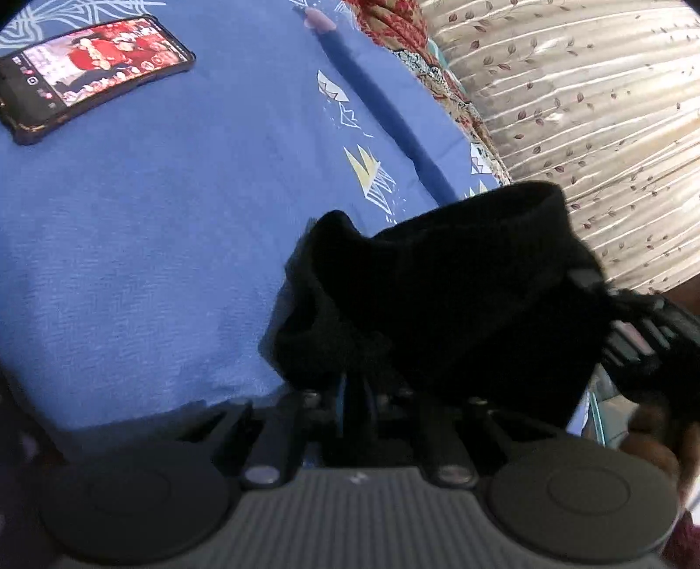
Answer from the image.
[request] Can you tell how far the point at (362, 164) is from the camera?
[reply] About 13.3 inches.
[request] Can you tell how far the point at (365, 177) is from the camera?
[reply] About 13.0 inches.
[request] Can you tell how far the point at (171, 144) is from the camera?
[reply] About 5.6 inches.
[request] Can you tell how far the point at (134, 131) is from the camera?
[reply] About 4.9 inches.
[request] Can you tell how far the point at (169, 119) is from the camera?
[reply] About 5.7 inches.
